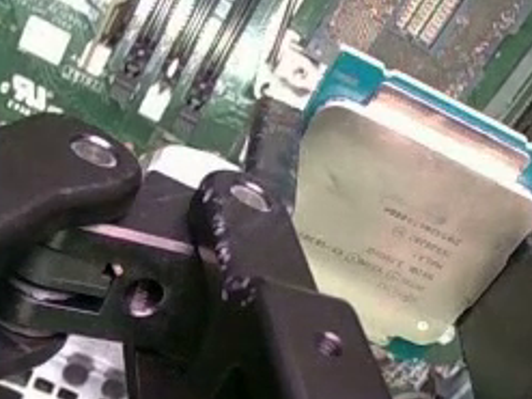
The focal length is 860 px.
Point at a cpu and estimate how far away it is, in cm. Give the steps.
Location: (412, 208)
Edges: (297, 157), (500, 266)
Size in pixels = √((500 − 297)² + (266 − 157)²) = 230 px
True size ≈ 4.0 cm
Distance = focal length × true size / size in pixels = 860 × 4.0 / 230 = 15.0 cm
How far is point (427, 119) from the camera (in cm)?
13.7
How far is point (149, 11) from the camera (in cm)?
25.2
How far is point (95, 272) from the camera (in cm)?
10.4
